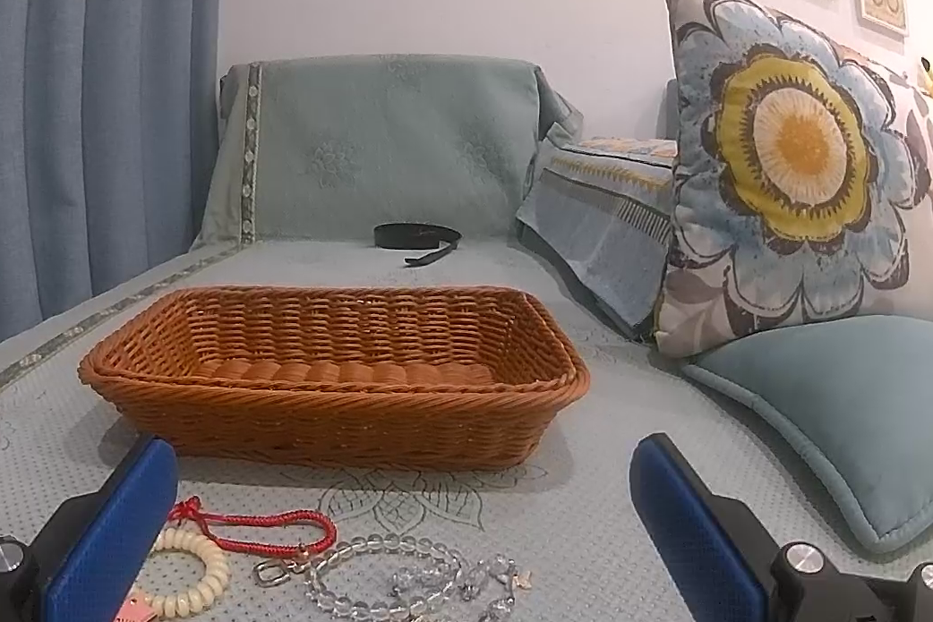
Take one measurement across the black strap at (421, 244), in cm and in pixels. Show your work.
True size ≈ 16.9 cm
Endpoints: (375, 244), (456, 244)
Apparent size = 456 - 375 = 81 px
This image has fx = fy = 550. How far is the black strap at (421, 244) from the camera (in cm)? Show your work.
Distance from the camera = focal length × true size / apparent size = 550 × 16.9 / 81 = 114.8 cm
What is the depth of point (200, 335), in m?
0.427
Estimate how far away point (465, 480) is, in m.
0.296
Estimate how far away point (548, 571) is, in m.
0.220
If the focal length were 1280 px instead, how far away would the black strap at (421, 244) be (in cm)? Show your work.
Distance from the camera = focal length × true size / apparent size = 1280 × 16.9 / 81 = 267.1 cm
